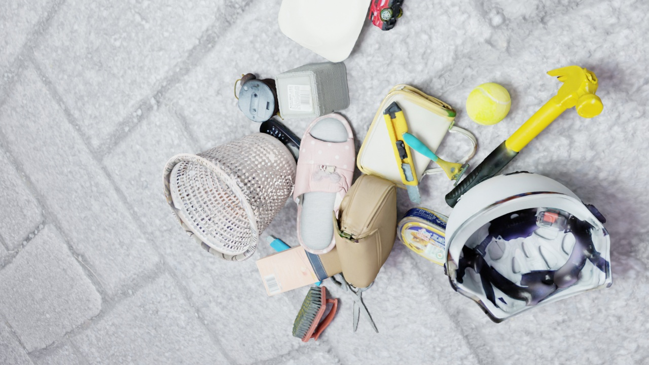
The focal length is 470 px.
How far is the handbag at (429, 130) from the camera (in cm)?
80.1
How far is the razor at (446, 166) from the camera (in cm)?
76.2
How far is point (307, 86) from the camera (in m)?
0.776
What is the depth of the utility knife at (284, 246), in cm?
103.0
